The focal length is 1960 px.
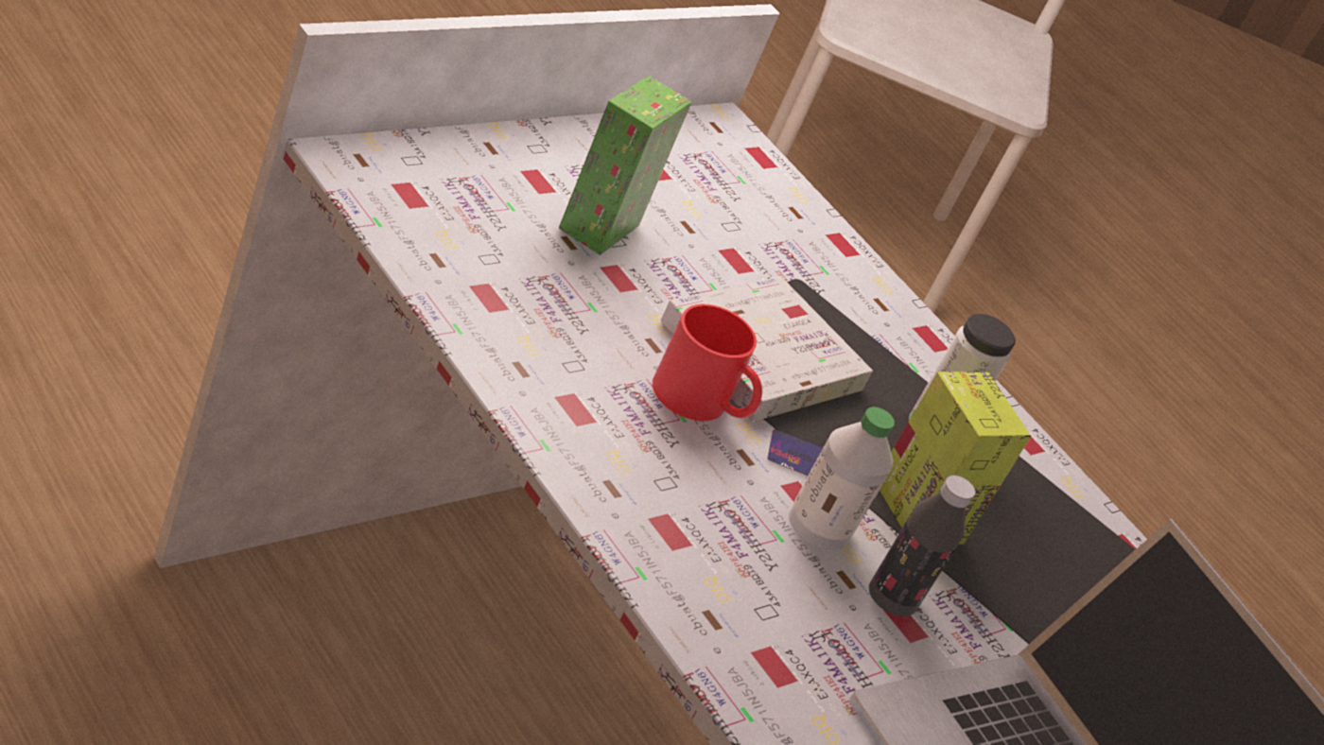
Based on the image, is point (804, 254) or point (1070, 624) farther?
point (804, 254)

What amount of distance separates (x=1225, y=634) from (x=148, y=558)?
1440mm

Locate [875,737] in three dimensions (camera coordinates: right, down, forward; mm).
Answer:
(196, 335, 1799)

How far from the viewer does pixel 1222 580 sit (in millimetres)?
1848

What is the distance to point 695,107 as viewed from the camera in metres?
2.566

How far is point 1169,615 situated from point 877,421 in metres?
0.332

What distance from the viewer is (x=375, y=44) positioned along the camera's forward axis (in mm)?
2170

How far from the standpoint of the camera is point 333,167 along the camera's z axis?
2183 millimetres

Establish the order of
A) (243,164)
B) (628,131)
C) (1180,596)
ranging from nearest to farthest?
(1180,596) → (628,131) → (243,164)

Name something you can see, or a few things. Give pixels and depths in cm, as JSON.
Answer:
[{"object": "mug", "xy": [707, 365], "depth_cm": 202.0}, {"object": "box", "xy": [955, 444], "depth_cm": 196.9}]

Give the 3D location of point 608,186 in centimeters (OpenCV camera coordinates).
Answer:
(-6.0, -20.7, 218.8)

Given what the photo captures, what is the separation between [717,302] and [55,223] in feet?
4.396

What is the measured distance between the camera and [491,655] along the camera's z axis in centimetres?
269.3

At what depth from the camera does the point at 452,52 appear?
224.6 cm

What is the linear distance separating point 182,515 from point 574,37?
0.812 meters

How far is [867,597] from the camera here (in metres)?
1.950

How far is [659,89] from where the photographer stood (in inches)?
86.49

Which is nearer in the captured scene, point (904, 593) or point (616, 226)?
point (904, 593)
